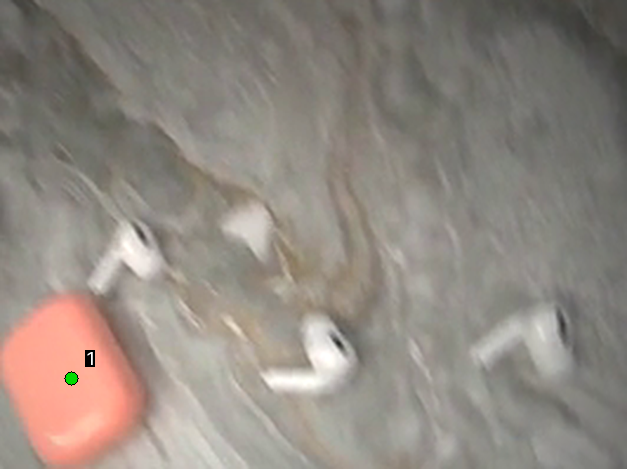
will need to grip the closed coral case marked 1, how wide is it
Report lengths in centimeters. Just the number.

4.4

